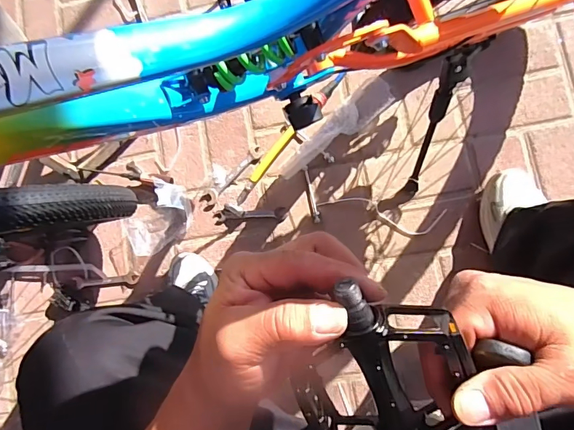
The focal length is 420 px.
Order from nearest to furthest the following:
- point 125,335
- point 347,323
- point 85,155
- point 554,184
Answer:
point 347,323
point 125,335
point 554,184
point 85,155

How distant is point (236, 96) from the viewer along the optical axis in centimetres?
48.0

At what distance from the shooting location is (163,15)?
0.885 meters

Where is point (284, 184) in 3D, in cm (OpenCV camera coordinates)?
(-0.6, -5.9, 82.6)

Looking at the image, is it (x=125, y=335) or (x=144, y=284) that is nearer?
(x=125, y=335)

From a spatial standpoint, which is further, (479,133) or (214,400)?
(479,133)

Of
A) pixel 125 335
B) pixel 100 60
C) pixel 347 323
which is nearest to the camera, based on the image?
pixel 347 323

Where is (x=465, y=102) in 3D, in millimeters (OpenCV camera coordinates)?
(334, -213, 821)

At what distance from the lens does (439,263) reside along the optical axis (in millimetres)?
795

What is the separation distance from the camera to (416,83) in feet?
2.742

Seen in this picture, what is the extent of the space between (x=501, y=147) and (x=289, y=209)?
1.324 ft

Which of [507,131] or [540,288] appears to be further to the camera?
[507,131]

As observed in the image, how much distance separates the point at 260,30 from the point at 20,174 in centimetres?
80.3

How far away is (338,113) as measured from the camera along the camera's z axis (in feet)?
2.660

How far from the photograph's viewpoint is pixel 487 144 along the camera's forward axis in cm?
80.7

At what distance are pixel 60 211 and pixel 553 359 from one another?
0.472 m

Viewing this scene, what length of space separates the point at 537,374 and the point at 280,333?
0.131m

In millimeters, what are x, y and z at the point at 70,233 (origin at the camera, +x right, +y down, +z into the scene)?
(-462, 40, 856)

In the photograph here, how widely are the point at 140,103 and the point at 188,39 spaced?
0.118m

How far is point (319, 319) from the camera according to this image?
221mm

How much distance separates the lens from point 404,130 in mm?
826

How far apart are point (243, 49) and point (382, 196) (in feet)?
1.806

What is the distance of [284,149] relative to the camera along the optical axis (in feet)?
2.740
